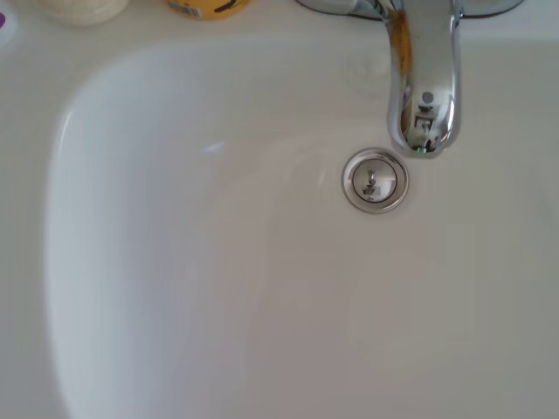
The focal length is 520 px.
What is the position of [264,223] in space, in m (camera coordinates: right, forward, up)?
(-0.024, 0.548, -0.011)

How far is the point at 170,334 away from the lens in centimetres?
53.2

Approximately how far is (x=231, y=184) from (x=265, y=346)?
0.170m

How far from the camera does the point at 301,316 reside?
1.762 ft

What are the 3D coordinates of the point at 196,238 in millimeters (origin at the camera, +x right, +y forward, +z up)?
(-94, 544, -27)

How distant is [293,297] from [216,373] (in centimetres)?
10.8

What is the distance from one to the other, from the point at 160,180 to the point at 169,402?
0.732 ft

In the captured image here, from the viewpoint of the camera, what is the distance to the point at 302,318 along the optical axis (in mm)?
537

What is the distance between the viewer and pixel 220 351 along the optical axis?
0.532m

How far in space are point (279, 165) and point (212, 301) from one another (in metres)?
0.158

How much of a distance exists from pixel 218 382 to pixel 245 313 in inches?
2.85

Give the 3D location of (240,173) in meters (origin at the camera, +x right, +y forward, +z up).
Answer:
(-0.049, 0.551, 0.041)

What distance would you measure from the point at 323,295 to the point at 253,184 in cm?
13.7

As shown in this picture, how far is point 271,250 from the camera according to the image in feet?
1.789

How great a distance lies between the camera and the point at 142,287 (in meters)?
0.528

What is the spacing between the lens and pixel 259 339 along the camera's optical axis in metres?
0.535

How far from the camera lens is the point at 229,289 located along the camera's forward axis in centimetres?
54.0

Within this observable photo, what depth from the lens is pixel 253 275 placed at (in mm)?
542
